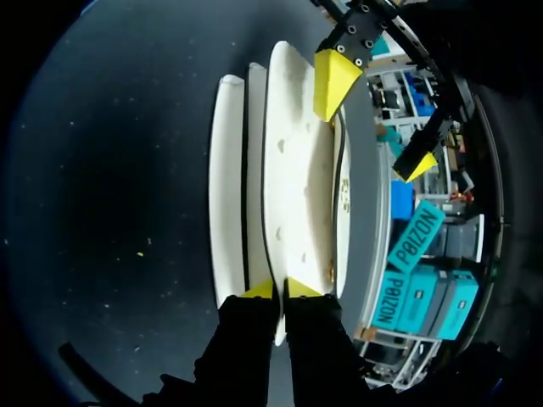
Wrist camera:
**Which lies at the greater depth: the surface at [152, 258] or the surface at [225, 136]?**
surface at [225, 136]

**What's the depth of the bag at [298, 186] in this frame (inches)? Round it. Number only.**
5

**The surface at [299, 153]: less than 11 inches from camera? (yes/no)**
yes

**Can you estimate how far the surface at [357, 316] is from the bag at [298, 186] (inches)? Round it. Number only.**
21

